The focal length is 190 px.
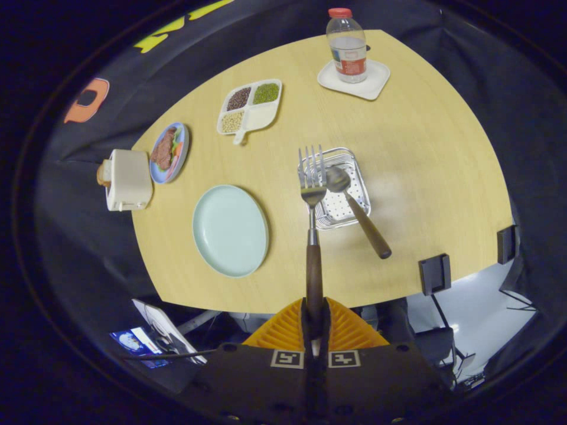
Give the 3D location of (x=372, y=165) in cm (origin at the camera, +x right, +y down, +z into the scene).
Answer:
(14.4, -9.1, 28.0)

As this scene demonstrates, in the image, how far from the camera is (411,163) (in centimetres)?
25.3

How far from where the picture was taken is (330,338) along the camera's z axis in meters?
0.076

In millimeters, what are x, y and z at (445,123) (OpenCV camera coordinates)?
(286, -201, 216)

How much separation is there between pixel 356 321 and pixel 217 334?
1.534 metres

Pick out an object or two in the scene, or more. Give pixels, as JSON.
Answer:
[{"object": "steel fork", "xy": [312, 195]}, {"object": "wooden-handled spoon", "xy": [356, 208]}]

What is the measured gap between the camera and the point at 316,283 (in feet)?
0.401

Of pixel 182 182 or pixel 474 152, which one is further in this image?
pixel 182 182

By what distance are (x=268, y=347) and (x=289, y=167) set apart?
321 millimetres

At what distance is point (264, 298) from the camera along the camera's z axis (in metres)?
0.381

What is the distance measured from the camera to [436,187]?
0.771ft

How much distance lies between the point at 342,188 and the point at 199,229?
0.335 metres

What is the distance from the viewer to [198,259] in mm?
457

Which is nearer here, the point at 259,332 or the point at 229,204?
the point at 259,332

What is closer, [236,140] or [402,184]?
[402,184]

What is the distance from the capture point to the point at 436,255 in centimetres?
23.6

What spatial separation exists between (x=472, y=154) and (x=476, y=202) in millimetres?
106

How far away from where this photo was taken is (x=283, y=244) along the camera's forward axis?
1.158 feet
